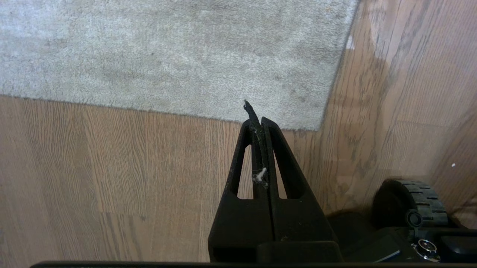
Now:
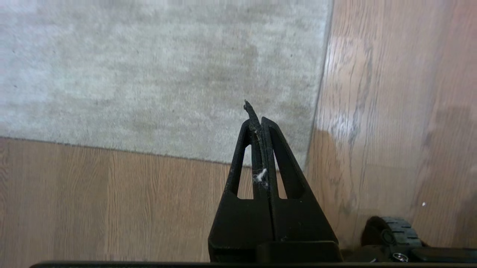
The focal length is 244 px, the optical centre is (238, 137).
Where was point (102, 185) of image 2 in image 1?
[81, 145]
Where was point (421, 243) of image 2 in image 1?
[447, 218]
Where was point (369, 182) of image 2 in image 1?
[395, 141]
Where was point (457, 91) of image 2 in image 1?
out of view
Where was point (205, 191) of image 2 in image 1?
[201, 150]
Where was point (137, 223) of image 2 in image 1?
[129, 183]
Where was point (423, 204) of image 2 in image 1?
[453, 165]
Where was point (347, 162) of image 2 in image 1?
[374, 118]
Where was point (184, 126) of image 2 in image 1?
[169, 74]
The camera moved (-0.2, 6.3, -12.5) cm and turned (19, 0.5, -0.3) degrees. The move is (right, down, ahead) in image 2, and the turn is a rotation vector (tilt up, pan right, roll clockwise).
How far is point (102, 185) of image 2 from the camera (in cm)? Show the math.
Match in image 1: (81, 145)
Lens distortion: small
Corrected for the turn = (81, 145) rotated by (-19, -0.5, 0.3) degrees = (67, 229)
Parallax in y = 229 - 185 = 44 px
Pixels from centre = 229 - 137 = 92 px
Depth = (focal length · move down - pixels from centre · move ahead) / parallax = (244 · 6.3 - 92 · (-12.5)) / 44 = (1537.2 - (-1150)) / 44 = 2687.2 / 44 = 61.1 cm
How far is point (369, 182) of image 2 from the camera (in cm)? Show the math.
Match in image 1: (395, 141)
Lens distortion: small
Corrected for the turn = (395, 141) rotated by (-19, -0.5, 0.3) degrees = (402, 226)
Parallax in y = 226 - 182 = 44 px
Pixels from centre = 226 - 137 = 89 px
Depth = (focal length · move down - pixels from centre · move ahead) / parallax = (244 · 6.3 - 89 · (-12.5)) / 44 = (1537.2 - (-1112.5)) / 44 = 2649.7 / 44 = 60.2 cm
